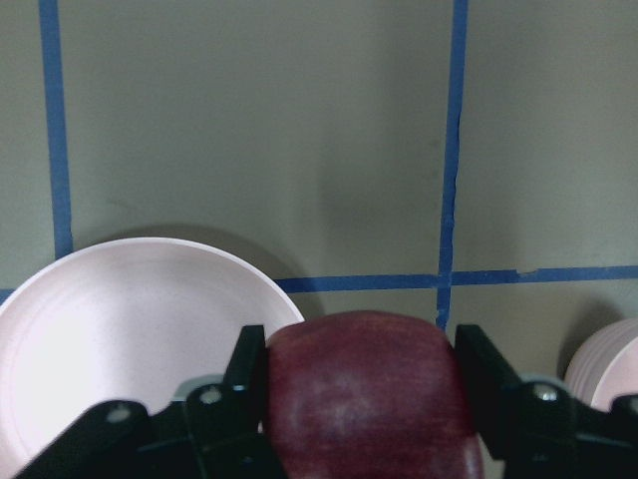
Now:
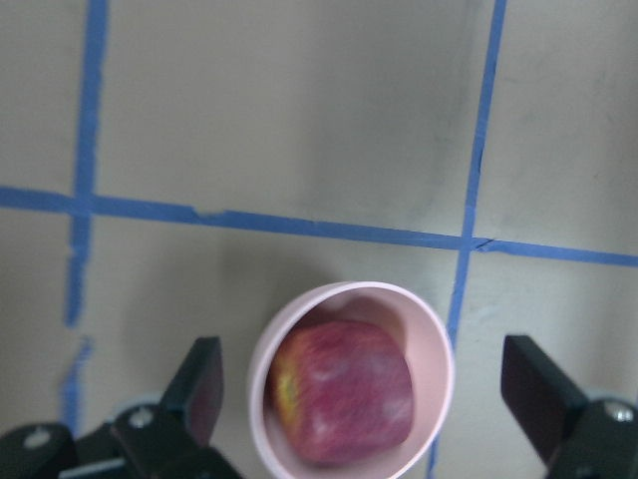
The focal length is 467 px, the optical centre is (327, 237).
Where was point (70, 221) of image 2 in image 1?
[435, 292]
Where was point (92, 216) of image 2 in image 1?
[450, 286]
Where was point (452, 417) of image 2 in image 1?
out of view
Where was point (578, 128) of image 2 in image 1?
out of view
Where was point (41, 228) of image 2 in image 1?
[420, 299]
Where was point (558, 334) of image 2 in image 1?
out of view
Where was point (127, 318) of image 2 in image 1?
hidden
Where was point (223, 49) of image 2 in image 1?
[534, 146]
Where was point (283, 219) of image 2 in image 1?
[581, 269]
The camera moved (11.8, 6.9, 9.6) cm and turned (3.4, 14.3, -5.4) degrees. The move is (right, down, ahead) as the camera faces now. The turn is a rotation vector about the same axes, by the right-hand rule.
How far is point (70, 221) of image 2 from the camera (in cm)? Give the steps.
Same point in image 1: (435, 292)
Lens distortion: small
Without the rotation = (435, 292) rotated by (-3.4, -14.3, 5.4) degrees = (310, 323)
Parallax in x = 310 - 70 = 240 px
Pixels from centre = 310 - 327 = -17 px
Depth = (focal length · move right - pixels from centre · move ahead) / parallax = (467 · 11.8 - (-17) · 9.6) / 240 = (5510.6 - (-163.2)) / 240 = 5673.8 / 240 = 23.6 cm
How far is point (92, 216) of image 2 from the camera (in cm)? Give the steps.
Same point in image 1: (450, 286)
Lens distortion: small
Without the rotation = (450, 286) rotated by (-3.4, -14.3, 5.4) degrees = (325, 318)
Parallax in x = 325 - 92 = 233 px
Pixels from centre = 325 - 327 = -2 px
Depth = (focal length · move right - pixels from centre · move ahead) / parallax = (467 · 11.8 - (-2) · 9.6) / 233 = (5510.6 - (-19.2)) / 233 = 5529.8 / 233 = 23.7 cm
